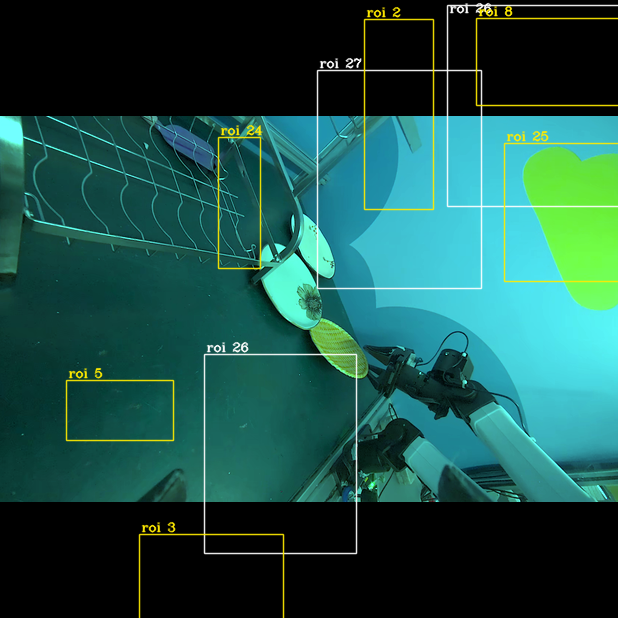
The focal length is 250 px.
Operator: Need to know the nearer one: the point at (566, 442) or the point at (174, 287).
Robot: the point at (174, 287)
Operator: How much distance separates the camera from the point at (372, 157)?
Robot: 30.8 inches
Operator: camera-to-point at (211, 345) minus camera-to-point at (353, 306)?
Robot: -19.4 inches
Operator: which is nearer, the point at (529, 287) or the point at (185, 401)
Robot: the point at (185, 401)
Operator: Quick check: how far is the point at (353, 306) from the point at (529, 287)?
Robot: 18.2 inches
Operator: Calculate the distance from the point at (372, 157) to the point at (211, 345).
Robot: 28.1 inches
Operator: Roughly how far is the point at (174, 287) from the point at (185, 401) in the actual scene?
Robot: 5.8 inches
